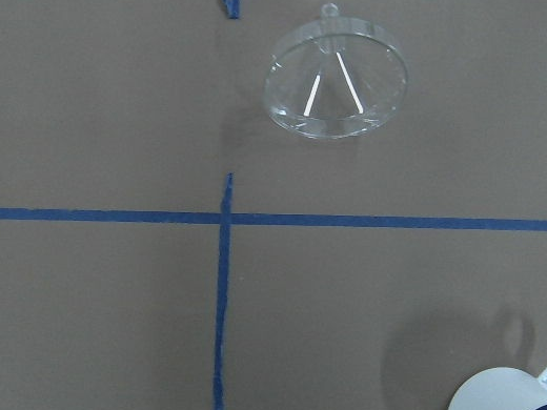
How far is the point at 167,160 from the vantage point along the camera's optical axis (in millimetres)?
421

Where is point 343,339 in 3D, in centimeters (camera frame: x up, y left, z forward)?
(-11.8, -6.1, 43.0)

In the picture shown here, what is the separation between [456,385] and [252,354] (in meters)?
0.183

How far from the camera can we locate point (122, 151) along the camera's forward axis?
419mm

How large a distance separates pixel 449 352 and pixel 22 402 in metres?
0.372

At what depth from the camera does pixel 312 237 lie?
16.90 inches

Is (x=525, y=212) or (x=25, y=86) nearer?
(x=25, y=86)

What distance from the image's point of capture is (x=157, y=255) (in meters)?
0.421

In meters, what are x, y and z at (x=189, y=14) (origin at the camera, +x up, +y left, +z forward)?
(0.166, 0.073, 0.423)

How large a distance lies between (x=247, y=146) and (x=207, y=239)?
0.288 ft

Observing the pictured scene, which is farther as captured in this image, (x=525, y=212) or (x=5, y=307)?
(x=525, y=212)

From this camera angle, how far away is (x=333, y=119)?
430 millimetres

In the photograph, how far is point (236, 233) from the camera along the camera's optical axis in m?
0.425

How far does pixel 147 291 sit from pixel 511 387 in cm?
30.9

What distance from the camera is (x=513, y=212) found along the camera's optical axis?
439 mm

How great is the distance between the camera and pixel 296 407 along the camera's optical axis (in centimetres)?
42.8

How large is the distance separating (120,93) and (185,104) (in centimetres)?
5.7

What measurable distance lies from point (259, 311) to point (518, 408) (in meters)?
0.211

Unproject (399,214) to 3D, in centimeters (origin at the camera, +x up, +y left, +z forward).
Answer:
(-0.9, -11.1, 43.4)

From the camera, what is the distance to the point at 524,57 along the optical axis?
44.0cm
